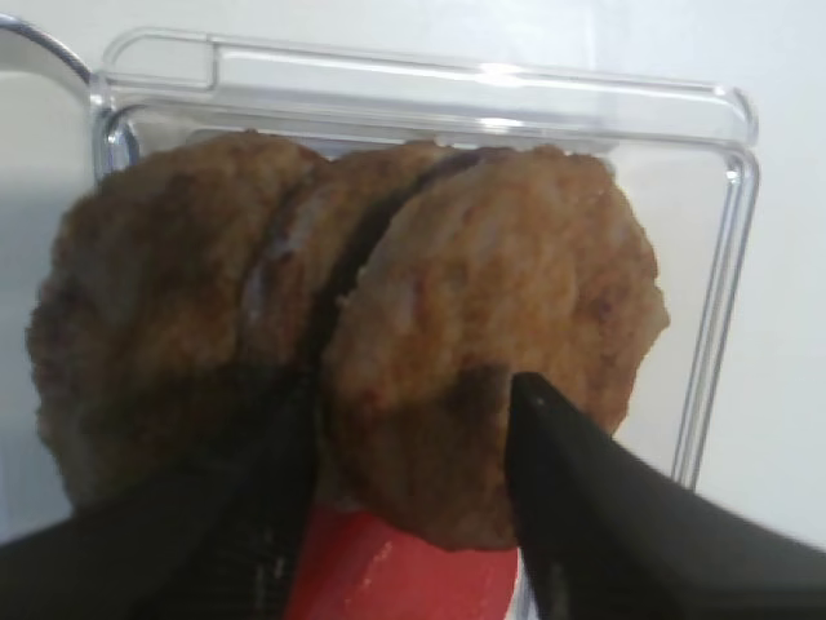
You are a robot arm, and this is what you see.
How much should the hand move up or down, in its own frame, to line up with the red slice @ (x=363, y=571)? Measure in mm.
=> Down: 55mm
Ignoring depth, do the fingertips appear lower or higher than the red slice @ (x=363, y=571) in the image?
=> Higher
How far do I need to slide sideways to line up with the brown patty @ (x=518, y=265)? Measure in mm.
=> Right: 19mm
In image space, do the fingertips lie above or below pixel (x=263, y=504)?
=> Above
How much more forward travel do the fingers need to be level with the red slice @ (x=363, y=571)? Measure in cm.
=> 1.7cm
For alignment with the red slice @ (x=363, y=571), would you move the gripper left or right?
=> Left
